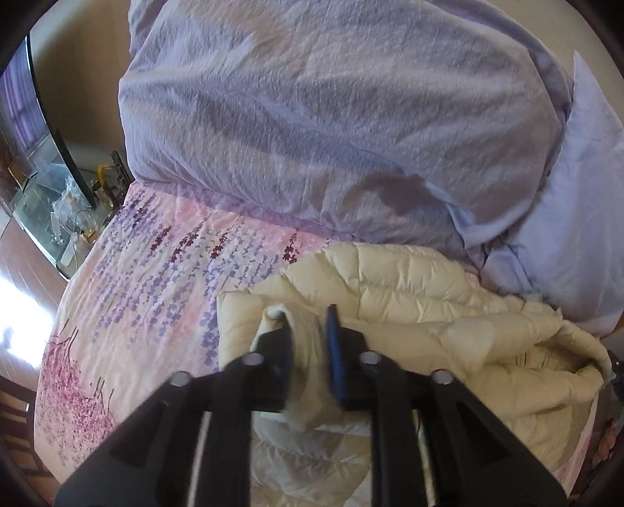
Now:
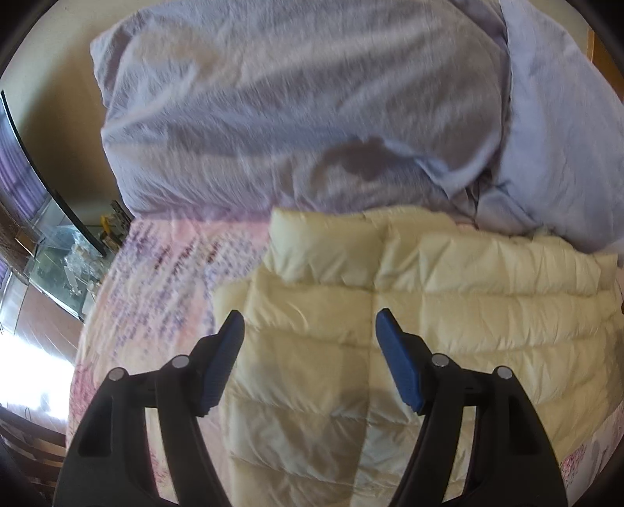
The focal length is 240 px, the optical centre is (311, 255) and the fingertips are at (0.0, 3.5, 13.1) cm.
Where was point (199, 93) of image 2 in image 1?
[249, 72]
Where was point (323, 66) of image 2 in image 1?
[401, 92]
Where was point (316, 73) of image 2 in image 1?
[391, 97]
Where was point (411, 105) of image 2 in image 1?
[468, 159]
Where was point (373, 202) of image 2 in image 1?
[395, 235]
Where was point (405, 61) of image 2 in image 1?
[479, 115]
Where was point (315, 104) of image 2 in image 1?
[376, 127]
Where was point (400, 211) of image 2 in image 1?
[420, 252]
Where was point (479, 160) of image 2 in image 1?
[504, 220]
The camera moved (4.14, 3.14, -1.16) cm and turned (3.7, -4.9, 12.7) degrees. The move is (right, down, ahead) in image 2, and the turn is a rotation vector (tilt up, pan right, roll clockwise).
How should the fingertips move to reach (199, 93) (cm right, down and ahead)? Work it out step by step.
In image 1: (249, 72)
Lens distortion: too large to triangulate
Estimated depth ≈ 17.9 cm
Right of the camera ≈ -11.2 cm
Down from the camera ≈ -16.2 cm
Offset = (right, down, depth) − fingertips = (-11.2, -16.2, 17.9) − (0.0, 3.5, 13.1) = (-11.2, -19.7, 4.8) cm
Would closing now pinch that exact spot? no
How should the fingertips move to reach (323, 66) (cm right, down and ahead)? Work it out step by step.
In image 1: (401, 92)
Lens distortion: too large to triangulate
Estimated depth ≈ 15.6 cm
Right of the camera ≈ 1.0 cm
Down from the camera ≈ -16.0 cm
Offset = (right, down, depth) − fingertips = (1.0, -16.0, 15.6) − (0.0, 3.5, 13.1) = (1.0, -19.5, 2.5) cm
Would closing now pinch that exact spot? no
